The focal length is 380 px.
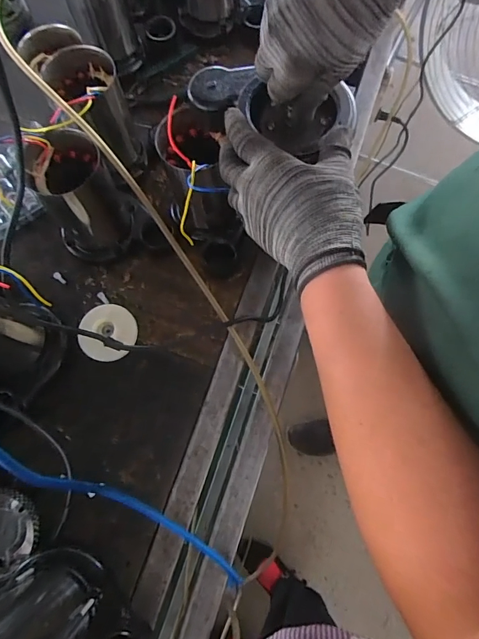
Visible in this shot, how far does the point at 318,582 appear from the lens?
1.10 metres

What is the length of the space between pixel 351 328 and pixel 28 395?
1.466ft

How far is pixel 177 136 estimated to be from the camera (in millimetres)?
485

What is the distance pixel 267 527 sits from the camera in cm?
119.1

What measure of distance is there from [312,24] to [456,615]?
38.4 centimetres

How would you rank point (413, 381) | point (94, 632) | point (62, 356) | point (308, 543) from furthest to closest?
1. point (308, 543)
2. point (62, 356)
3. point (94, 632)
4. point (413, 381)

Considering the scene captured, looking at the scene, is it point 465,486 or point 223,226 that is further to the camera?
point 223,226

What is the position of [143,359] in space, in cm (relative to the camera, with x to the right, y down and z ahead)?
(-13.6, 5.7, 54.3)

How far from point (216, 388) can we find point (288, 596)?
2.803 ft

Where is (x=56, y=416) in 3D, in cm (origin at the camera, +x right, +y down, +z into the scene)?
(-24.8, 13.1, 52.0)

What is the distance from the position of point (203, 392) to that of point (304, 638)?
504mm

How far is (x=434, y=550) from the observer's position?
0.682 ft

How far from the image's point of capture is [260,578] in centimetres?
107.9

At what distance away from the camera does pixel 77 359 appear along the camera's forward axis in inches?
20.92

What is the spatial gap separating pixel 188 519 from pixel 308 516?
882 millimetres

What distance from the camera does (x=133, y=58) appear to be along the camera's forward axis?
0.65m

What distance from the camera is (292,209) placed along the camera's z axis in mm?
311

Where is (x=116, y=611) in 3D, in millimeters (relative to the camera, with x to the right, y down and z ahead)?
(-136, 323, 425)

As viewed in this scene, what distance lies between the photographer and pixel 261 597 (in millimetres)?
1027

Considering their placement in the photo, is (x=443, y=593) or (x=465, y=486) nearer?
(x=443, y=593)

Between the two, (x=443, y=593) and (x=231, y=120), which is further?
(x=231, y=120)

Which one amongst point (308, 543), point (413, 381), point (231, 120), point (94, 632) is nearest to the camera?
point (413, 381)

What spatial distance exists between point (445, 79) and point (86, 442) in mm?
1368
